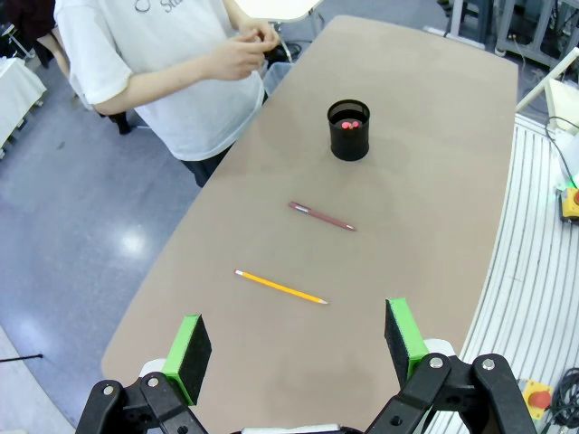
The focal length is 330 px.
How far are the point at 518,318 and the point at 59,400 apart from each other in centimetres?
232.8

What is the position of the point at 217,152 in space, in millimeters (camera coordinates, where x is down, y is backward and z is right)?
(-207, -925, -214)

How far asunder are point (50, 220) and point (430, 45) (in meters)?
2.660

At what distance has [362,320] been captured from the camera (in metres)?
0.535

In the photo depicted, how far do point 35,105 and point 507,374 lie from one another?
461.6cm

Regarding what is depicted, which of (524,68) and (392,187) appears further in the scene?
(524,68)

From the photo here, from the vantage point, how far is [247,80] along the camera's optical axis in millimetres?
861

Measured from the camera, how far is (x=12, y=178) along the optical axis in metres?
2.460

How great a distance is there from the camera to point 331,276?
1.895 feet

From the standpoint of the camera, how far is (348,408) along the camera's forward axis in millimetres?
475

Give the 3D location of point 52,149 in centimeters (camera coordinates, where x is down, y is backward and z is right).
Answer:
(-69.5, -246.1, -223.7)

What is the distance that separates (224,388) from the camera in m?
0.521

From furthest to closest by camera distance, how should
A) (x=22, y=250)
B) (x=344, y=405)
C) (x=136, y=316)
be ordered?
(x=22, y=250) → (x=136, y=316) → (x=344, y=405)

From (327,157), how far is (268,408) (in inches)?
19.87

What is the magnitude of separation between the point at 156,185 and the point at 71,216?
0.780 meters

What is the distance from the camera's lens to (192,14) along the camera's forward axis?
2.042 feet

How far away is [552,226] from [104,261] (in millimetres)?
2193

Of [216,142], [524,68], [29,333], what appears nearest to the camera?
[216,142]

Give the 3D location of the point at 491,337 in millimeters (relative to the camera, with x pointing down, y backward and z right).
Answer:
(246, -586, 432)

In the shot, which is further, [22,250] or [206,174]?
[22,250]

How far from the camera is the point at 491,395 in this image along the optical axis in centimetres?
7.6

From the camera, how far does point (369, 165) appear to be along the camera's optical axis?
26.01 inches
